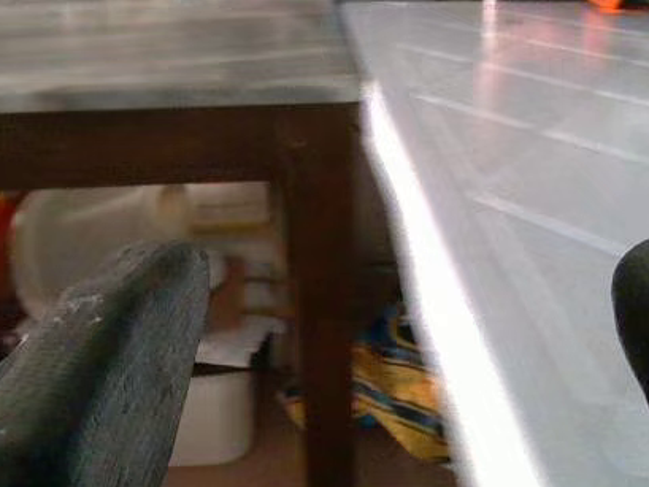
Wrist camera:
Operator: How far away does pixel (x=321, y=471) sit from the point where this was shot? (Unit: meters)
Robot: 0.792 m.
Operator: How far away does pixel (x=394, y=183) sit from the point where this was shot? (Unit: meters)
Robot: 0.362 m.
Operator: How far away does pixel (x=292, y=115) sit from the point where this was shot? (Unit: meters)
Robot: 0.530 m.
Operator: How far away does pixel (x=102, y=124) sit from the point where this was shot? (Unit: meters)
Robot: 0.544 m.
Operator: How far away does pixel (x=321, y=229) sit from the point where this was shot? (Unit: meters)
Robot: 0.597 m.
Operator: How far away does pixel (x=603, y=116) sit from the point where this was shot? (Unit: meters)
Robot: 0.419 m.
